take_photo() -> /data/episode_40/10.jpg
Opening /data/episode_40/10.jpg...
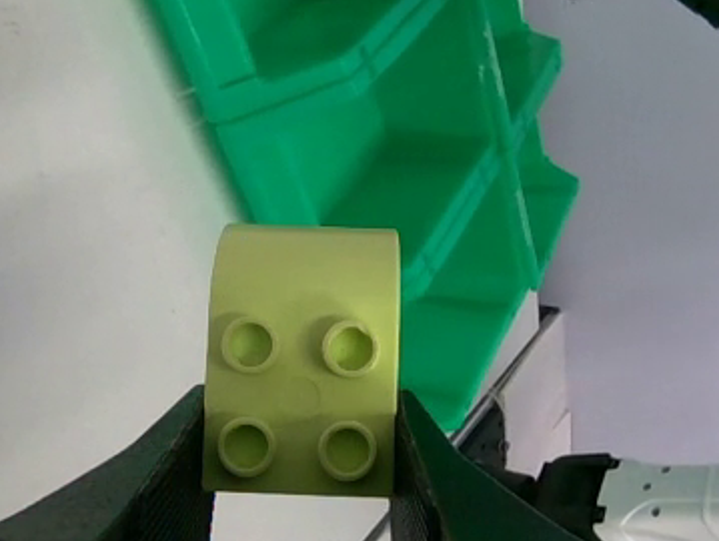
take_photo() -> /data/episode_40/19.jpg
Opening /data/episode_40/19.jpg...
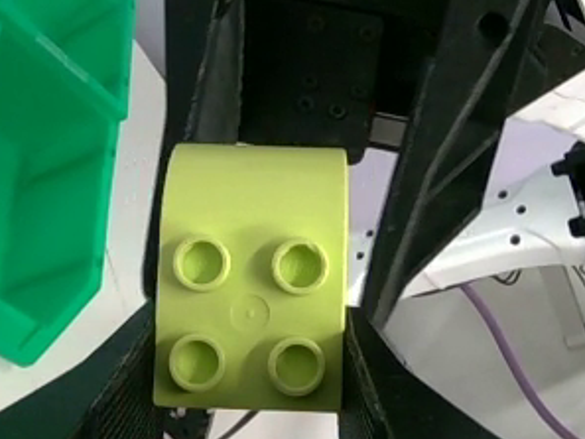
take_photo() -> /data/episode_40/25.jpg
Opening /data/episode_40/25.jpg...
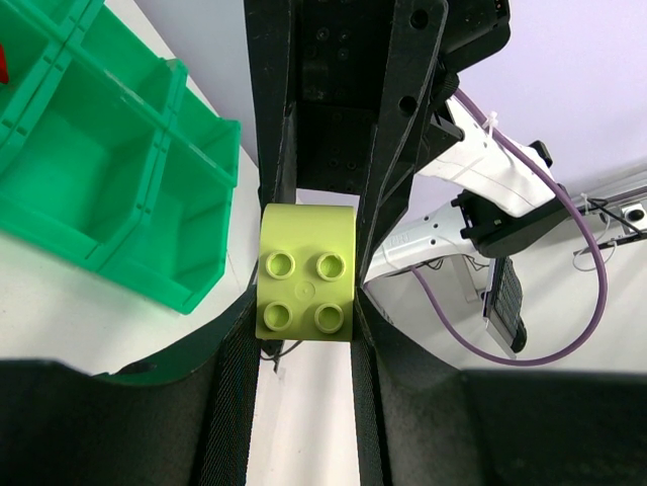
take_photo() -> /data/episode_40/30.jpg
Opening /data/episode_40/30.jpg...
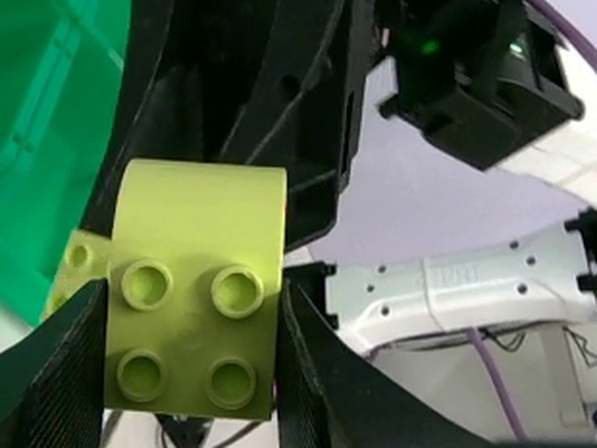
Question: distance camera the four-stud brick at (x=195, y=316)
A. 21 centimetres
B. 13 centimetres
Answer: B

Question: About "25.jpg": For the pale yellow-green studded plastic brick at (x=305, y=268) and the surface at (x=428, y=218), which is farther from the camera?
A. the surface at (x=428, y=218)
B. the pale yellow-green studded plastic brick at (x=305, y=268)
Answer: A

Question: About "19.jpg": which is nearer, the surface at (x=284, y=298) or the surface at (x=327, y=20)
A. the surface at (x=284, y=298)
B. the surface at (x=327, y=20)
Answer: A

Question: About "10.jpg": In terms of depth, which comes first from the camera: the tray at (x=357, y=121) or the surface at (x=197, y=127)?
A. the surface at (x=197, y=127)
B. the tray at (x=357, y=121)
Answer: A

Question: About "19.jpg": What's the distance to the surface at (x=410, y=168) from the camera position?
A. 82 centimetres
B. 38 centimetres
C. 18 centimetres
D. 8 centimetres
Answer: C

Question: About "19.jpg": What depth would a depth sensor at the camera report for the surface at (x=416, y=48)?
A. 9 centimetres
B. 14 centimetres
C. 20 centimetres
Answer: C

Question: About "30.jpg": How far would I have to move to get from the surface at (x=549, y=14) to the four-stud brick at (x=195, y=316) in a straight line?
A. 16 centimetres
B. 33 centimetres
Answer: B

